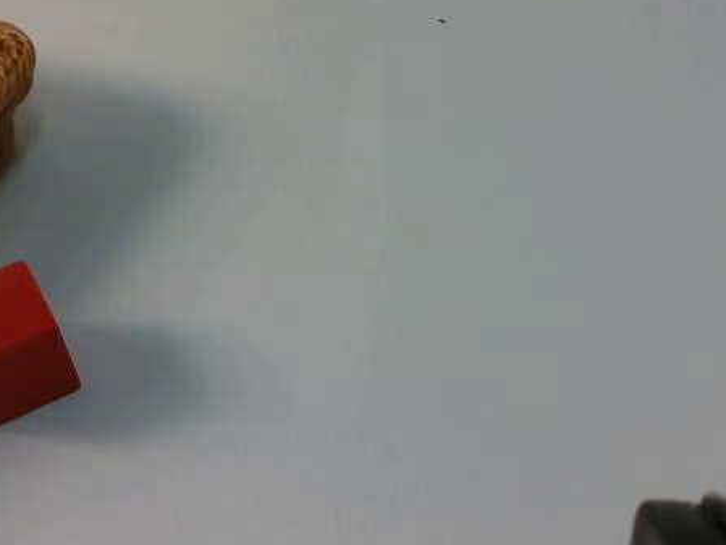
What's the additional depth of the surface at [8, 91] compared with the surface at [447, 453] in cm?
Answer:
It's 8.8 cm deeper.
